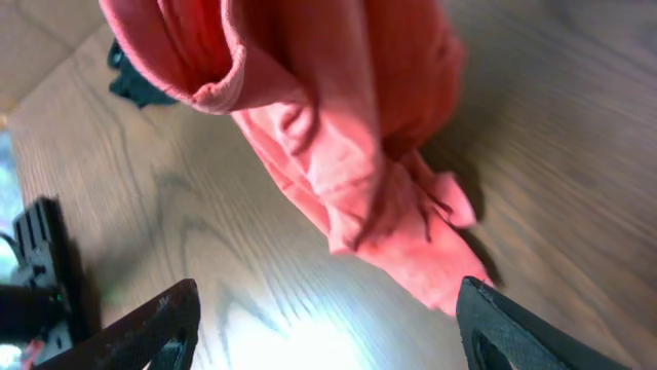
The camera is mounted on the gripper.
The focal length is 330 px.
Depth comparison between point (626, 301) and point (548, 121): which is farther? Point (548, 121).
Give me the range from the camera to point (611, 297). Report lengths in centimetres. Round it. ~24 cm.
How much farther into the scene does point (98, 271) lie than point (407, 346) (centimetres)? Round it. ~16 cm.
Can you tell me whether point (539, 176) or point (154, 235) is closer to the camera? Point (539, 176).
